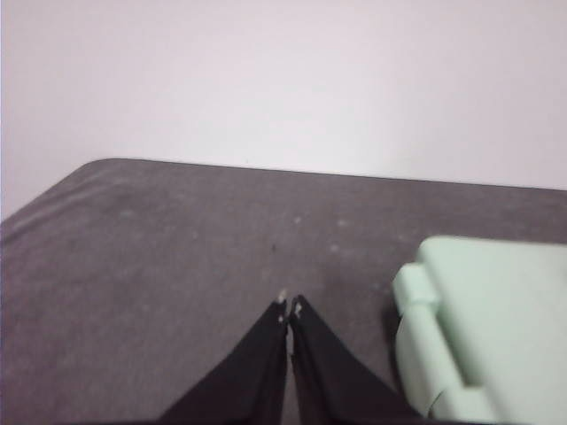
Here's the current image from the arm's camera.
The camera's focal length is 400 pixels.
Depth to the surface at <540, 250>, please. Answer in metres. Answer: About 0.356 metres.
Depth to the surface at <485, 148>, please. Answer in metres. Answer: About 0.717 metres.
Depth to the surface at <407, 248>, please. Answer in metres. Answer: About 0.518 metres.
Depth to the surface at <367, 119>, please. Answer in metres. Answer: About 0.695 metres.
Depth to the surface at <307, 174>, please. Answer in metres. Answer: About 0.726 metres.
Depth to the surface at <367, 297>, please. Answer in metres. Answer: About 0.424 metres.
